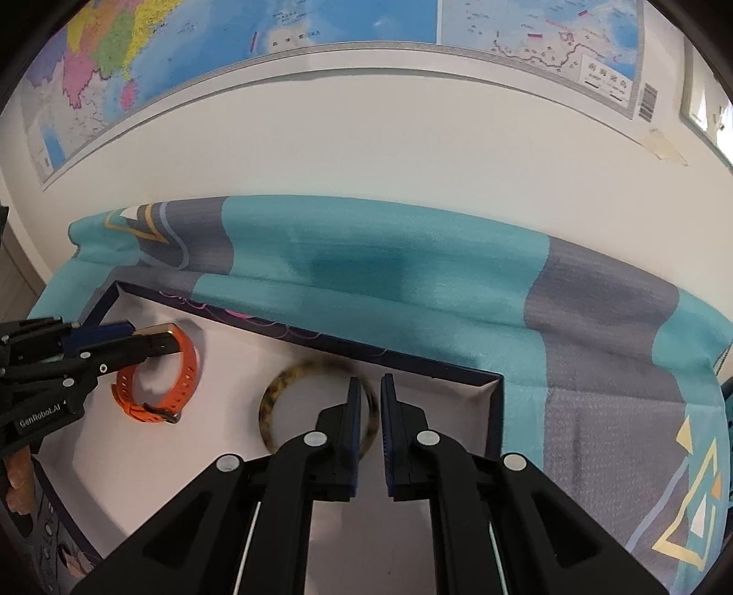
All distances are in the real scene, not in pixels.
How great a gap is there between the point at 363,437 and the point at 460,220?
14.6cm

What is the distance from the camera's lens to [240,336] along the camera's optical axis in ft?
0.520

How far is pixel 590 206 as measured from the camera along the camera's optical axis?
140 millimetres

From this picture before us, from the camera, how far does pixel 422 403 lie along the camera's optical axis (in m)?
0.140

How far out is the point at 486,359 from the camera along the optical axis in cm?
14.9

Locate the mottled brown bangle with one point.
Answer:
[292, 390]

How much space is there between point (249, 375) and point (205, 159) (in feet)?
0.610

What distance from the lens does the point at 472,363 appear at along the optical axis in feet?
0.484

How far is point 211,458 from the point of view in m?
0.120

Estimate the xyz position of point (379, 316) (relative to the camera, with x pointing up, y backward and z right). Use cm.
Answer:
(0.0, -17.7, 0.7)

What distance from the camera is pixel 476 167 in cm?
15.2

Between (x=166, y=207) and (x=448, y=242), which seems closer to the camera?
(x=448, y=242)

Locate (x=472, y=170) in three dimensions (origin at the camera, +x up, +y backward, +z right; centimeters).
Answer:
(9.4, -15.4, 6.6)

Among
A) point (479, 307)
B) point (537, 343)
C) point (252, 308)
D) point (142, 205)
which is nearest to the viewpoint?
point (537, 343)

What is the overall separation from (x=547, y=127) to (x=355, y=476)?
19.8cm

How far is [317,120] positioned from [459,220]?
0.117m

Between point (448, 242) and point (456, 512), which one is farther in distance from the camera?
point (448, 242)

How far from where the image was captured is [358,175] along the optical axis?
0.580ft
